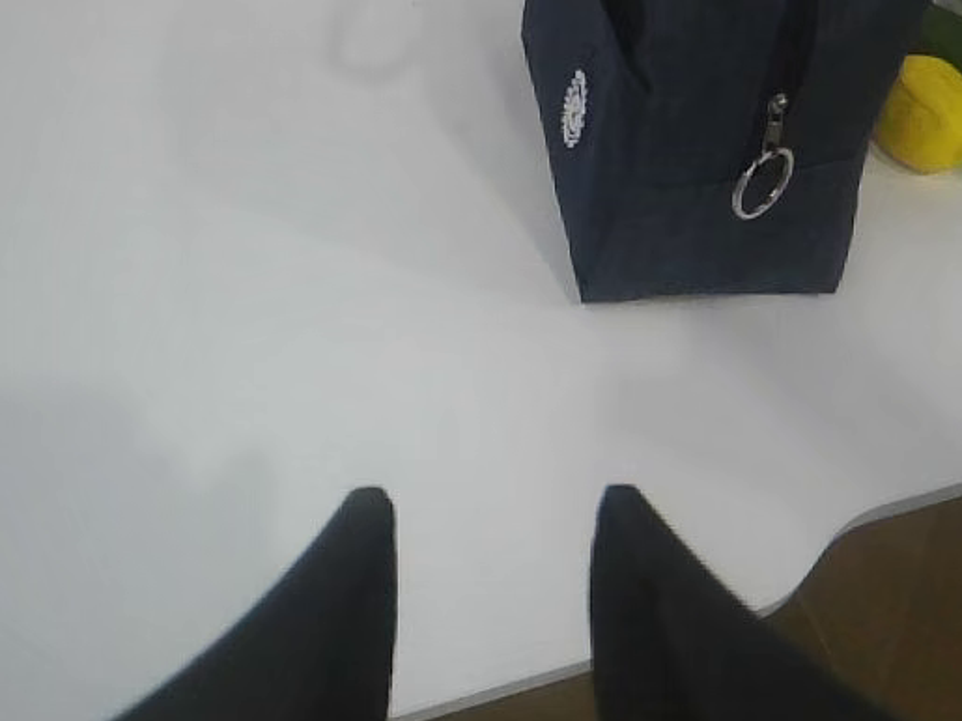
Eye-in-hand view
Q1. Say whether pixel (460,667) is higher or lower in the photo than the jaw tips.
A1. lower

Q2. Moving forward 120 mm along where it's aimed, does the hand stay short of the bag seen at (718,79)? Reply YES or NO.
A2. YES

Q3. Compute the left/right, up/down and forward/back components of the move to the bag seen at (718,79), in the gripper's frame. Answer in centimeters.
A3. right by 8.0 cm, then up by 3.6 cm, then forward by 22.8 cm

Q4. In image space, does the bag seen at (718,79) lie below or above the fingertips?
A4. above

